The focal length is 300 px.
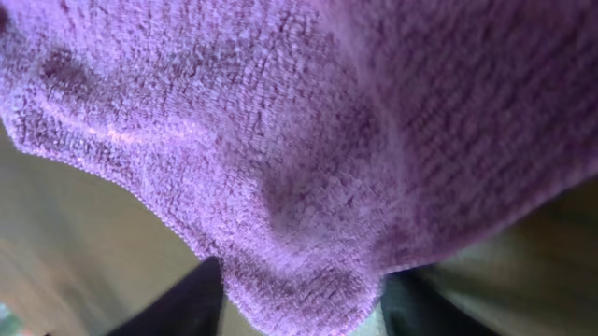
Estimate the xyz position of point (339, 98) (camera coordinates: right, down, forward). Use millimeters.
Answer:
(12, -18, 80)

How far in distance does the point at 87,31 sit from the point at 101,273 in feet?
0.615

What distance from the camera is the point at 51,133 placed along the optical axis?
0.142m

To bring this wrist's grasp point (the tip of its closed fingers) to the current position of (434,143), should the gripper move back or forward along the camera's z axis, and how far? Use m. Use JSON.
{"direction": "back", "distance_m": 0.024}

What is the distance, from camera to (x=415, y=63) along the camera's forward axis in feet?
0.220

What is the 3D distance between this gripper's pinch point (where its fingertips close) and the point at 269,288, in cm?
2.7

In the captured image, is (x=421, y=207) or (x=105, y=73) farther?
(x=105, y=73)

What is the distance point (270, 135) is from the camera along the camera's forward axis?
0.310ft

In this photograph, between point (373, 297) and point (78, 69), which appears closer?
point (373, 297)

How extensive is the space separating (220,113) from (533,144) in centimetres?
8.4

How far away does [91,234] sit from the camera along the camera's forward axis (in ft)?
0.699

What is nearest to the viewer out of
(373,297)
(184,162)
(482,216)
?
(482,216)

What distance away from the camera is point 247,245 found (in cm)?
11.8

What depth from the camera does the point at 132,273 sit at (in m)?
0.203

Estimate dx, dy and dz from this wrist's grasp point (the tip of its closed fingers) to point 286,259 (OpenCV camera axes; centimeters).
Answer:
(-0.3, -0.2, 1.4)

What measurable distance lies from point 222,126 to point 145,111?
0.035 m

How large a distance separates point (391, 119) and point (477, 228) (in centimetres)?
3.5

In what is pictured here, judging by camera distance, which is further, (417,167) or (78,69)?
(78,69)

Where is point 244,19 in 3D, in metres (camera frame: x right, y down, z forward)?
(-0.015, -0.042, 0.087)

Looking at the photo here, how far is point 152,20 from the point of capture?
0.105 meters

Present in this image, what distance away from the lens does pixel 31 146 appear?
0.144 metres

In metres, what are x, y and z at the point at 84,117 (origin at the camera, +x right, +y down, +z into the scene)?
(-0.090, -0.021, 0.128)

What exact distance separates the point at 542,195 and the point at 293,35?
0.070 meters

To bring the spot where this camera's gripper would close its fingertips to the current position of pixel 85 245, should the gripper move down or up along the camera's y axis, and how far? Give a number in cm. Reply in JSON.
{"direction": "down", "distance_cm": 2.5}

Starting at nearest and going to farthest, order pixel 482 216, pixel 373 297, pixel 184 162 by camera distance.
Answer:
pixel 482 216, pixel 373 297, pixel 184 162

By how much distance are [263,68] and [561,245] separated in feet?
0.283

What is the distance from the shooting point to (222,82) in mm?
94
